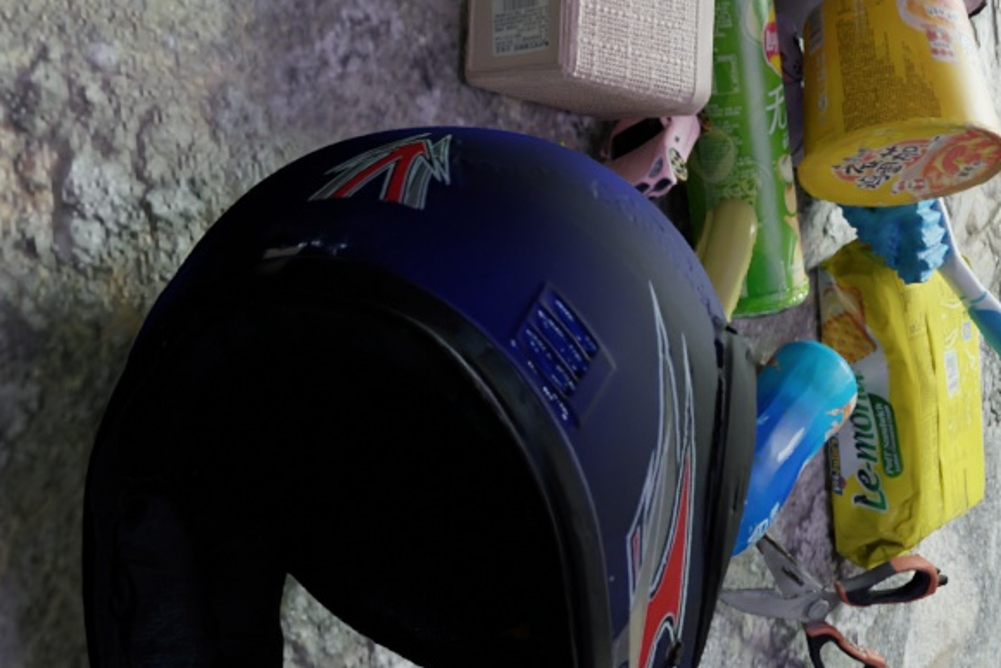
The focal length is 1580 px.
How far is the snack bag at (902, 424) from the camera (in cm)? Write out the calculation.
Opposite edges: (852, 240), (871, 567)
Physical size ≈ 24.6 cm
Apparent size = √((871 − 852)² + (567 − 240)²) = 328 px
Depth = focal length × physical size ÷ apparent size = 1580 × 24.6 ÷ 328 = 118.5 cm
